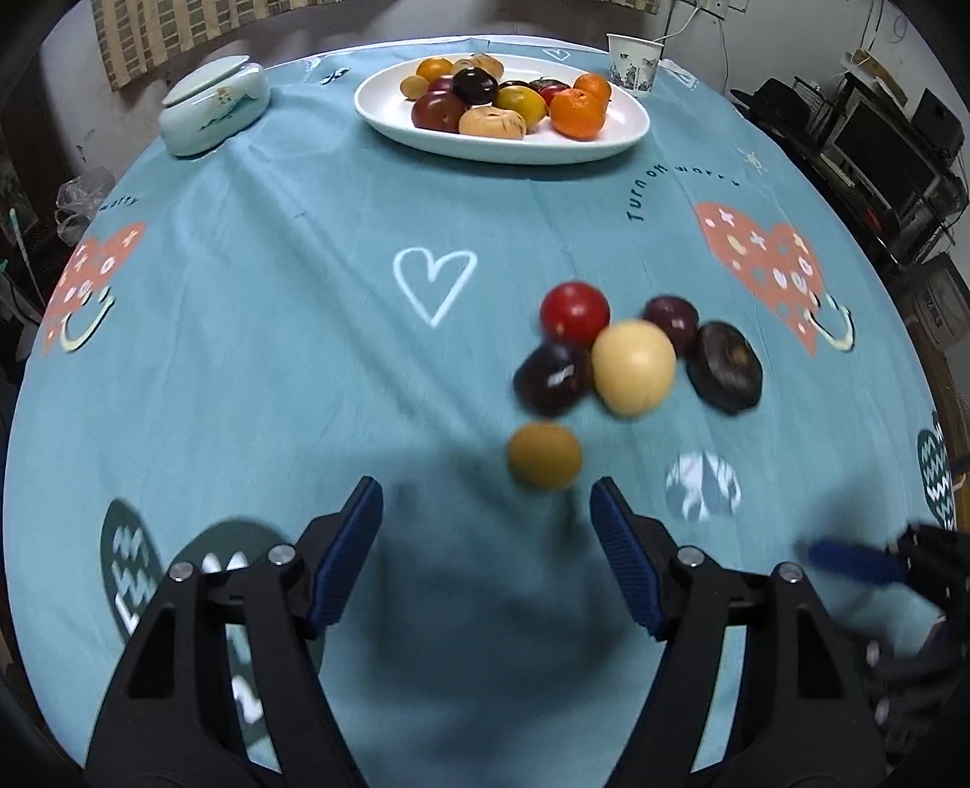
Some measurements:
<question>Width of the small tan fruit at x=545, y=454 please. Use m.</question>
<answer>0.03</answer>
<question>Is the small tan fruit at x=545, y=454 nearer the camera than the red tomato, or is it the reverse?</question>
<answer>small tan fruit</answer>
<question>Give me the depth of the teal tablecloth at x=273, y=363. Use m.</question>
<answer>0.15</answer>
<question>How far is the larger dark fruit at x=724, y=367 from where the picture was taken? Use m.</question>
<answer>0.15</answer>
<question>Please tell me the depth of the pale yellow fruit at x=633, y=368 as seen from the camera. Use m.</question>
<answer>0.13</answer>
